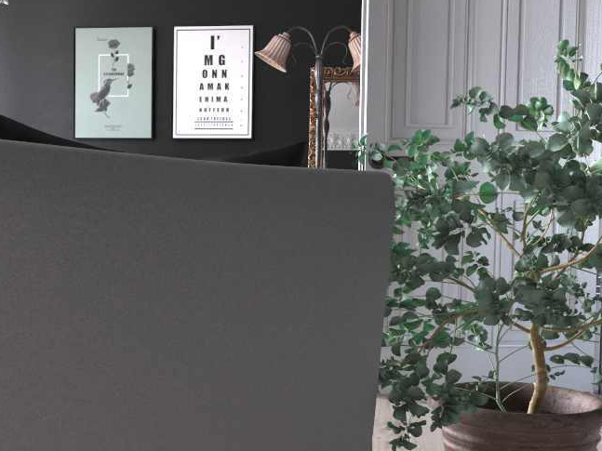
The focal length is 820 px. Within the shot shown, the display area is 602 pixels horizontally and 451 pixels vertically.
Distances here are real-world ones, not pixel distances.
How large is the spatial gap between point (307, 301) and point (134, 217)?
33 cm

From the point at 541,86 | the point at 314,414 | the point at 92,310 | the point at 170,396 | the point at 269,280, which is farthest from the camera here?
the point at 541,86

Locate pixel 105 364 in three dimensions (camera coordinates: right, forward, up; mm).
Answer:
(-237, 986, -168)

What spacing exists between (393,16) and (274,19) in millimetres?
4536

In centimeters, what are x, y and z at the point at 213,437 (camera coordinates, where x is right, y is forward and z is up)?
(-12, 112, -29)

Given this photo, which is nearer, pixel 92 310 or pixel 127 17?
pixel 92 310

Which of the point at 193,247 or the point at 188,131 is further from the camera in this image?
the point at 188,131

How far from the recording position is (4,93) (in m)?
8.07

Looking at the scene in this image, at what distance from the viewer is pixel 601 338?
3.68 metres

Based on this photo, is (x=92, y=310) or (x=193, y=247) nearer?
(x=92, y=310)

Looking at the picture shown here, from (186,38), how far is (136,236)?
7140 mm

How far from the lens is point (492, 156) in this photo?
1.23 metres

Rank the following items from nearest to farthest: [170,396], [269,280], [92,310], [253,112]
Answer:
1. [92,310]
2. [170,396]
3. [269,280]
4. [253,112]

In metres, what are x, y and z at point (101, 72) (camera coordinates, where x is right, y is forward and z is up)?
(-1.92, 7.94, 1.48)

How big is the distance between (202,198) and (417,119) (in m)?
2.53

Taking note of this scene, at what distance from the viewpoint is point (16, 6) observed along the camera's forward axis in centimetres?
806

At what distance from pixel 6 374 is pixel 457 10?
9.83 ft

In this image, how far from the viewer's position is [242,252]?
1.13 metres

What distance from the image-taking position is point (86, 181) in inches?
38.2

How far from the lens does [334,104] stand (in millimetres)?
7745

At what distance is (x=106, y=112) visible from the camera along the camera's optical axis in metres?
7.93

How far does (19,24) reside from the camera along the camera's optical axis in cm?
806

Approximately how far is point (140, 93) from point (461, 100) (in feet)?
21.8
